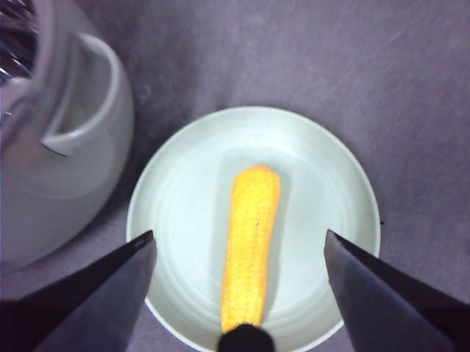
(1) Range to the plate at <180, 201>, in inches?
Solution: It's 11.6in away.
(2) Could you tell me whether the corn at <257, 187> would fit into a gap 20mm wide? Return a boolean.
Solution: false
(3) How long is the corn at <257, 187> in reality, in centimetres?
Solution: Around 12.2cm, longest side.
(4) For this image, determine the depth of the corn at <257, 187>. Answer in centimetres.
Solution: Maybe 25.7cm.
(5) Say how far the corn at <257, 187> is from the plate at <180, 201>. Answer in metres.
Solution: It's about 0.078m.
